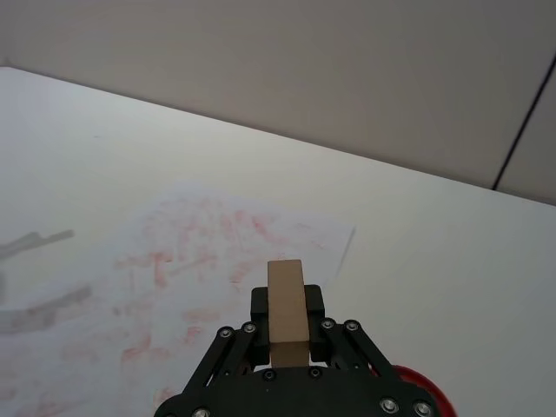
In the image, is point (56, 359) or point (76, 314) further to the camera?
point (76, 314)

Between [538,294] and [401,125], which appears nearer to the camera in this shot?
[538,294]

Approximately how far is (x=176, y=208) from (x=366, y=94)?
0.26 m

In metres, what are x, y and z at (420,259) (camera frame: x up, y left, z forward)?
(-0.045, -0.128, 0.306)

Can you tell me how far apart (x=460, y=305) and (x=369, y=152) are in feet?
0.77

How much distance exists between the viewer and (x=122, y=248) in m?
0.30

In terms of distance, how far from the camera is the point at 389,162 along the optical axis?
443 millimetres

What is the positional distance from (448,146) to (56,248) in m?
0.42

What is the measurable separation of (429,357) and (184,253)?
8.23 inches

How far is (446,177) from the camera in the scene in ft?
1.37

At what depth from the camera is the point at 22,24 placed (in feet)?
2.07

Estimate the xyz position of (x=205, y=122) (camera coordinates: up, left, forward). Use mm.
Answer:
(133, 110, 524)

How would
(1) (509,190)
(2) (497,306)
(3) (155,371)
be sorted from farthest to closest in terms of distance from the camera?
(1) (509,190), (2) (497,306), (3) (155,371)

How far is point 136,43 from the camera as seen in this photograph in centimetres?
53.1

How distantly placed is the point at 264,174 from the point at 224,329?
280mm

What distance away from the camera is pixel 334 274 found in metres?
0.29

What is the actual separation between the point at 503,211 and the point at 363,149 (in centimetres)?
17.5

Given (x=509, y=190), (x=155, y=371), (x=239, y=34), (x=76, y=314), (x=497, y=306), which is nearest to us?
(x=155, y=371)

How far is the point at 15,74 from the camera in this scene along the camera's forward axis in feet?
2.23

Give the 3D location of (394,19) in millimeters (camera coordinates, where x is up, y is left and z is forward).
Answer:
(198, -123, 354)

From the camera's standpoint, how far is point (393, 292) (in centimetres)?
27.8

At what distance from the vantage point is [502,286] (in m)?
0.28

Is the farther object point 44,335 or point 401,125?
point 401,125
